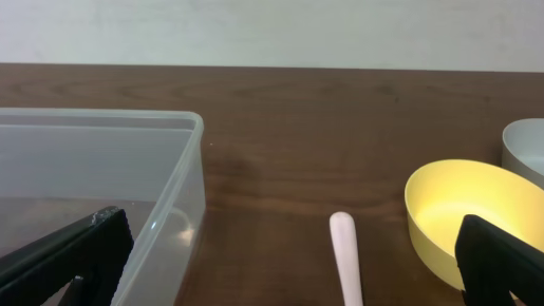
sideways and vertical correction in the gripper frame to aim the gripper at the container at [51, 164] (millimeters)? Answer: 240 mm left / 116 mm down.
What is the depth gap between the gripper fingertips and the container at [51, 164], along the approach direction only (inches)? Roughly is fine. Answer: 9 in.
